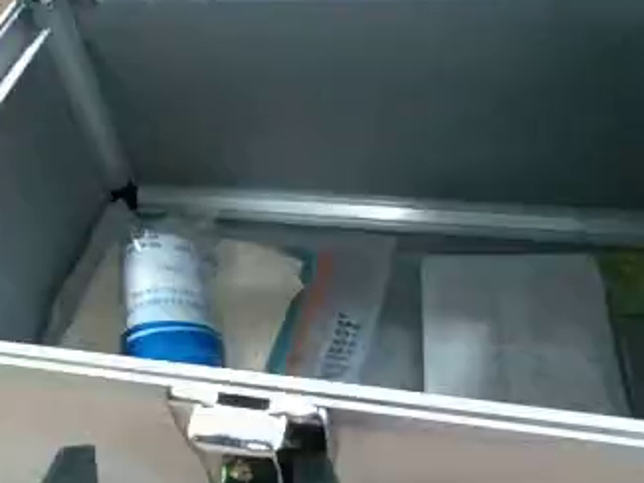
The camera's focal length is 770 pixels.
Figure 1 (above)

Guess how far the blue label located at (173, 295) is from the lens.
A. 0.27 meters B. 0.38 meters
A. 0.27 meters

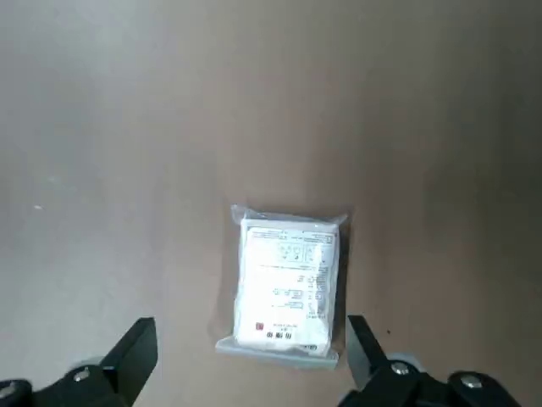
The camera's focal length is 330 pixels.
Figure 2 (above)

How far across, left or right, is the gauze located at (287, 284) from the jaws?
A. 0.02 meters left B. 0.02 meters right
B. 0.02 meters right

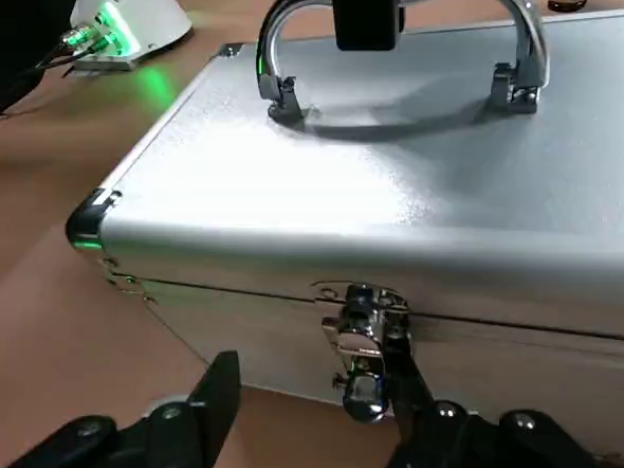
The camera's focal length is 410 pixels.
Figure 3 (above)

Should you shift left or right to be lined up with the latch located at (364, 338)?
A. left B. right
B. right

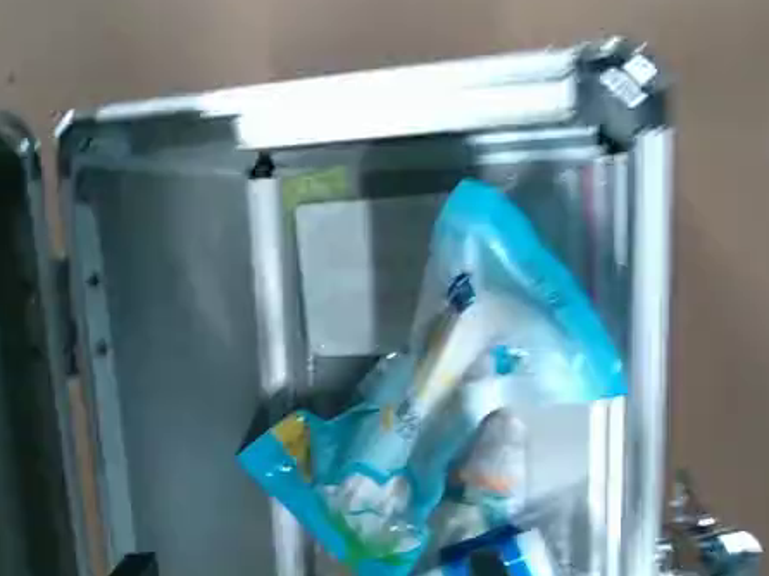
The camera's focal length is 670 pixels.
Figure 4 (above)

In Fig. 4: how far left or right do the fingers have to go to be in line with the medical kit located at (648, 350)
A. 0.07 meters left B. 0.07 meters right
B. 0.07 meters right

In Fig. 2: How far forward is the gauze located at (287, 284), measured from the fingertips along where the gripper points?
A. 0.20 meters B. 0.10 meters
B. 0.10 meters

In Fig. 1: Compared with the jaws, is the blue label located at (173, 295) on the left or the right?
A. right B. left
B. left

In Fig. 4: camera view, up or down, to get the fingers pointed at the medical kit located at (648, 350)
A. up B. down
A. up

